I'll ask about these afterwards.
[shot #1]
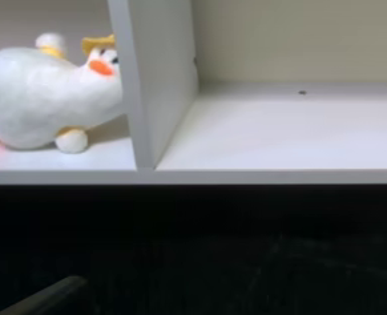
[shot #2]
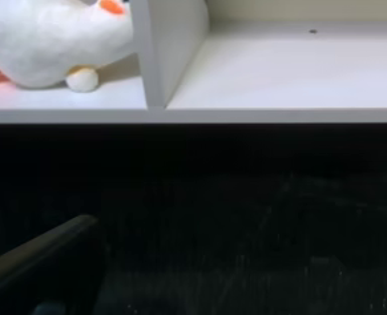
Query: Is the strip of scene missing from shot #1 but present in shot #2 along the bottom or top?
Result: Bottom
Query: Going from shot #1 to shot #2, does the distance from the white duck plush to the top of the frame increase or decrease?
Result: Decrease
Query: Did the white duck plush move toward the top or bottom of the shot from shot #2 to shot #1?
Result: Bottom
